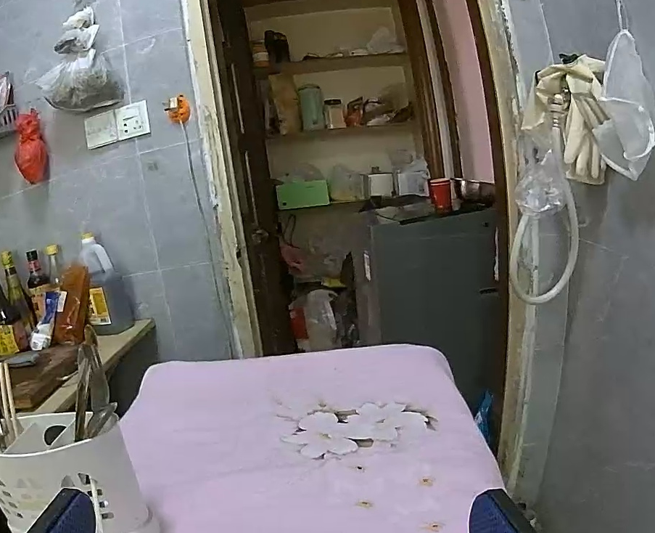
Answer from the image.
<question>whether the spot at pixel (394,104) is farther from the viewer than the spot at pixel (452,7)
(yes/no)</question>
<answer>Yes.</answer>
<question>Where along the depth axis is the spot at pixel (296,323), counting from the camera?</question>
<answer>Approximately 1.98m.</answer>
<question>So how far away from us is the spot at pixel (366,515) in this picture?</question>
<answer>Approximately 0.36m.</answer>
